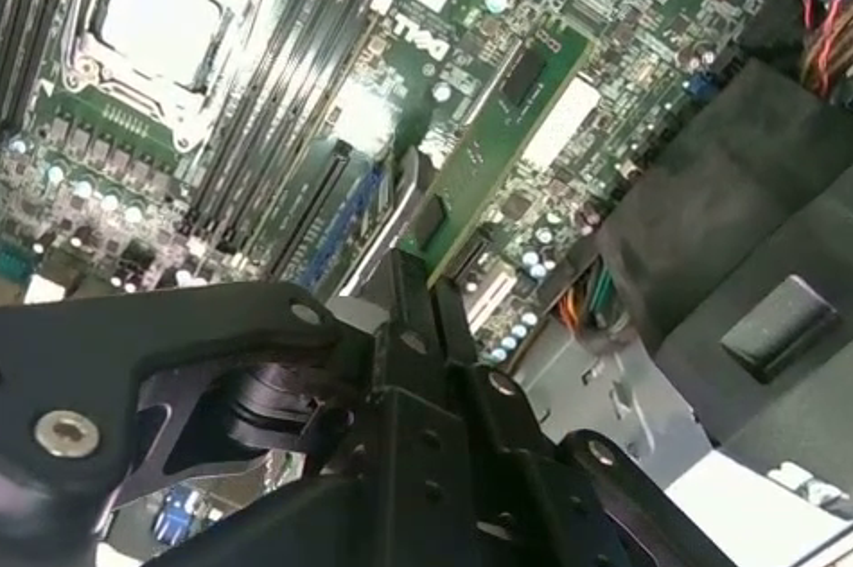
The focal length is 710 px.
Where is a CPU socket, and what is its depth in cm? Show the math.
Location: (171, 6)
Edge pixels: (74, 2), (248, 53)
Span in pixels = √((248 - 74)² + (53 - 2)²) = 181 px
Physical span ≈ 7.7 cm
Depth = focal length · physical span / span in pixels = 710 · 7.7 / 181 = 30.2 cm
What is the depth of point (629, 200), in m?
0.311
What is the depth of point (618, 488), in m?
0.110
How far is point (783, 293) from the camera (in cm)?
22.2
